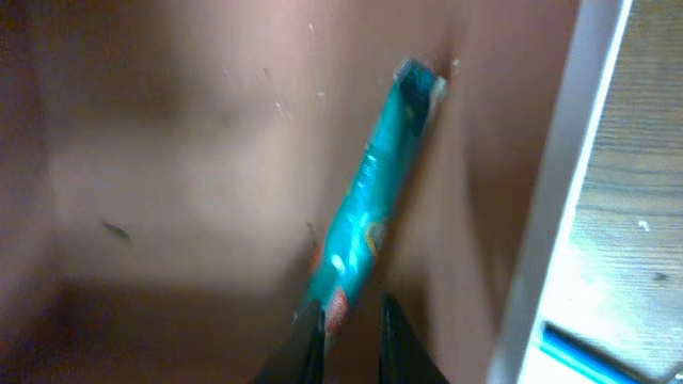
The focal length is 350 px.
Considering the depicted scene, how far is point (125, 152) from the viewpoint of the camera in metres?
0.17

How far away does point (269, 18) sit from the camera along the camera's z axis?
14.8cm

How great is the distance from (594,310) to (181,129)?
225 mm

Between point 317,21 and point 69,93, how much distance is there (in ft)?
0.40

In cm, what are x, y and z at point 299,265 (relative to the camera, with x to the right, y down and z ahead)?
(-2.0, 3.8, 17.7)

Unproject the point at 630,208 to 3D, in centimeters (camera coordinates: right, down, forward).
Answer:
(13.8, 0.8, 16.2)

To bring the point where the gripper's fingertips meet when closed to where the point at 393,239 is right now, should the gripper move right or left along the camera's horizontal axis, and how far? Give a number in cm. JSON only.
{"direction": "right", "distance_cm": 2.7}

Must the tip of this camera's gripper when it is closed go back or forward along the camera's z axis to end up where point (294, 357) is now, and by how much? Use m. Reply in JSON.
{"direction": "back", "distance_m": 0.032}

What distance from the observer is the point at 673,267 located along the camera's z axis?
0.552 ft

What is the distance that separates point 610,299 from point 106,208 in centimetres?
26.1

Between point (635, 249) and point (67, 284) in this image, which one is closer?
point (635, 249)

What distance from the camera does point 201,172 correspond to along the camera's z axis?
16.7 cm

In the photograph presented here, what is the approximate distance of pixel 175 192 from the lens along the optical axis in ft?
0.56

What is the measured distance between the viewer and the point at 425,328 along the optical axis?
17.9 centimetres

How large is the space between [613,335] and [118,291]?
0.26 metres

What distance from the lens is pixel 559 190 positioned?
73 millimetres

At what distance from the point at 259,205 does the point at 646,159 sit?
18.0cm

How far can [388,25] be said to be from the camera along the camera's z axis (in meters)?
0.15

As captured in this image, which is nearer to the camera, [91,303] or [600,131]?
[600,131]

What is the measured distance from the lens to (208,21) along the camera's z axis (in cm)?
15.0

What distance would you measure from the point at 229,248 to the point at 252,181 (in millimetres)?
38

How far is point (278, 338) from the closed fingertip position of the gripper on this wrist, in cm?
11.0

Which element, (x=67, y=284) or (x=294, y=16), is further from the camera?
(x=67, y=284)

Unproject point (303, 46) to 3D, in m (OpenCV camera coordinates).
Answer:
(-0.015, -0.063, 0.150)

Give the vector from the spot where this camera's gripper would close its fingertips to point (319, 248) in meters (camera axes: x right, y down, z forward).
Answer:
(-0.009, -0.006, 0.079)
